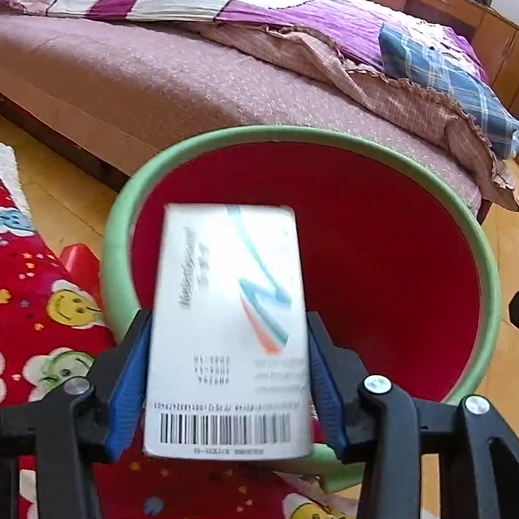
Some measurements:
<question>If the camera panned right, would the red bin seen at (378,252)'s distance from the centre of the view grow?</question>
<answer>no</answer>
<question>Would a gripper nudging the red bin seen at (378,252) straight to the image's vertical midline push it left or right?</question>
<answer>left</answer>
